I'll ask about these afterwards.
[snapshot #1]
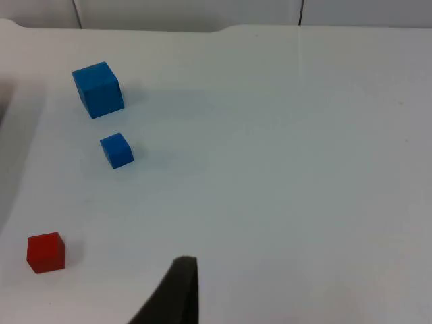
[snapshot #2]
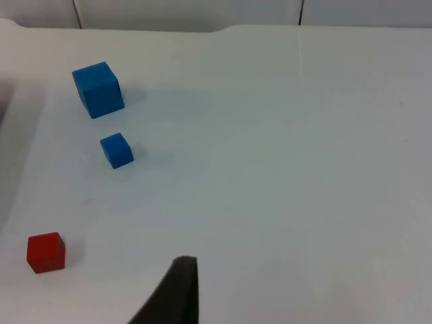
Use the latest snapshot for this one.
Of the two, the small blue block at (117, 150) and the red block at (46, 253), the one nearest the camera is the red block.
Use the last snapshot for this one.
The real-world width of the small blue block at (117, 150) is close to 32mm.
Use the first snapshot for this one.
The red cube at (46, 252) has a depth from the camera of 413mm.
